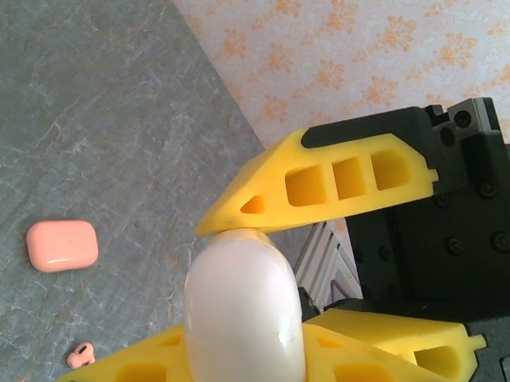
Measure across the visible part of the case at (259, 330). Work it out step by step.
Real span ≈ 2.0 cm
Endpoints: (184, 330), (302, 330)
Span in pixels = 302 - 184 = 118 px
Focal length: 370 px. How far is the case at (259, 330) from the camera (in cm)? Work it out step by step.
Distance from the camera = focal length · real span / span in pixels = 370 · 2.0 / 118 = 6.3 cm
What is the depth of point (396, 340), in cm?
9.5
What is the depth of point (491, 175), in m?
0.107
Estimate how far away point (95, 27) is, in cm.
47.3
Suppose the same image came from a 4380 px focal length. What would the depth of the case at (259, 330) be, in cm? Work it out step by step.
Distance from the camera = focal length · real span / span in pixels = 4380 · 2.0 / 118 = 74.2 cm
